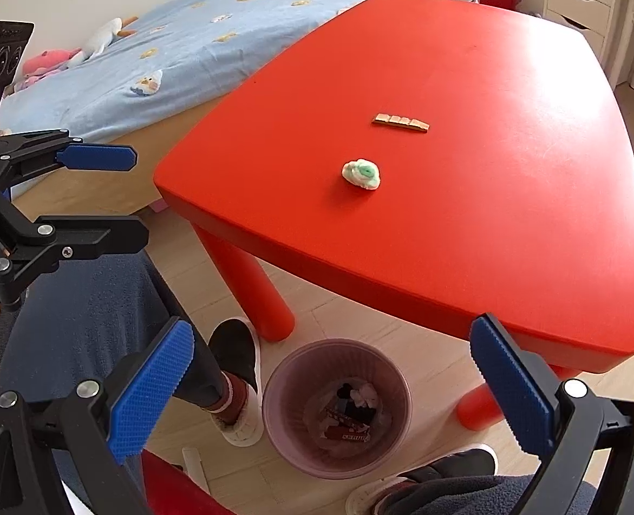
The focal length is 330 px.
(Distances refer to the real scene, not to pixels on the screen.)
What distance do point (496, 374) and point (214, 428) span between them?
0.695 metres

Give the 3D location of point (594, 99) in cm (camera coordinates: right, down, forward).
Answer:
(38.8, -20.9, 30.3)

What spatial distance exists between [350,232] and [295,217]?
4.9 cm

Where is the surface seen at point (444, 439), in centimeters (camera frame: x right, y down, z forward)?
(24.2, 36.2, 54.6)

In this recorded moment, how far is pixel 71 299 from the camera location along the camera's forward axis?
0.771 feet

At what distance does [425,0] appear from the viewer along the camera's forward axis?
1.851ft

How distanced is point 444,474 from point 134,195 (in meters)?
0.941

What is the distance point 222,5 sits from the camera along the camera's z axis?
1.045 metres

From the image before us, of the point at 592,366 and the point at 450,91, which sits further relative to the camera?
the point at 450,91

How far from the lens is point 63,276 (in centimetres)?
23.8

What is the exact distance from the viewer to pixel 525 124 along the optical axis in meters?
0.295

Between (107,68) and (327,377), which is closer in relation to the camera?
(327,377)

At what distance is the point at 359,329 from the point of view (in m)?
0.706

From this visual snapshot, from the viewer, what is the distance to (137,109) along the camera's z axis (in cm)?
63.0

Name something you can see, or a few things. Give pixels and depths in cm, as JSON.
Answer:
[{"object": "red table", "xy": [520, 226], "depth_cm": 23.2}, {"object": "flat brown wrapper strip", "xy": [402, 123], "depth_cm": 31.5}, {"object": "pink bin", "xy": [287, 436], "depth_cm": 46.8}, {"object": "crumpled green-white wad", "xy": [359, 173], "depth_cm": 26.8}]

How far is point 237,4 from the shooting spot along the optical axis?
100.8 centimetres

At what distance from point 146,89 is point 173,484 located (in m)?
0.762

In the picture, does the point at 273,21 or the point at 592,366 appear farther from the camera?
the point at 273,21
